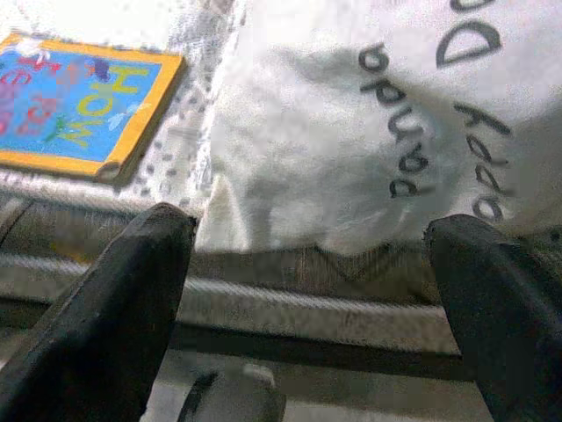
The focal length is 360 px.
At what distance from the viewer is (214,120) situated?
0.791 feet

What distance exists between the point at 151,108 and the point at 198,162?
0.233 feet

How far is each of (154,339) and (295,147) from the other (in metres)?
0.14

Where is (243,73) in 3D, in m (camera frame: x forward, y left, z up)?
(0.222, 0.023, 0.083)

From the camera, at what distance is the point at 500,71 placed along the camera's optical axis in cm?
13.9

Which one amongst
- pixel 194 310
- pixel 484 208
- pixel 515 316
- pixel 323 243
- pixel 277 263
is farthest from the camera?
pixel 194 310

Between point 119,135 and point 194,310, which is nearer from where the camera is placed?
point 119,135

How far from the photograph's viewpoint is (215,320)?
1.294 feet

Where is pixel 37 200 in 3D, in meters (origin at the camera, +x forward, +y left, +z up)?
(0.278, 0.189, 0.005)

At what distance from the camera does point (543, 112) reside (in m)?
0.13

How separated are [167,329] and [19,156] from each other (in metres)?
0.28

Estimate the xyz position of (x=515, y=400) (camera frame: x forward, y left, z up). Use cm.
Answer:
(6.7, -4.3, -3.6)

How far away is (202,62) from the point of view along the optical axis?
383mm

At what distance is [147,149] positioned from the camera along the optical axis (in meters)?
0.30

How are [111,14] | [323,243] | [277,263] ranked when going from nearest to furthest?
[323,243] < [277,263] < [111,14]

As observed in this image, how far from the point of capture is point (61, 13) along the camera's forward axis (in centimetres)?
41.7

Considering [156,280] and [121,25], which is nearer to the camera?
[156,280]

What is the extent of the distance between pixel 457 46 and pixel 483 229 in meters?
0.10

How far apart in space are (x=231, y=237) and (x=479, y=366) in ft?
0.63

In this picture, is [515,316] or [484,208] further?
[484,208]

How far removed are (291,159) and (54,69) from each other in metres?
0.29

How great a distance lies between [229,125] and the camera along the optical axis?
22.8 cm

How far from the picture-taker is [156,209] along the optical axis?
0.09 meters
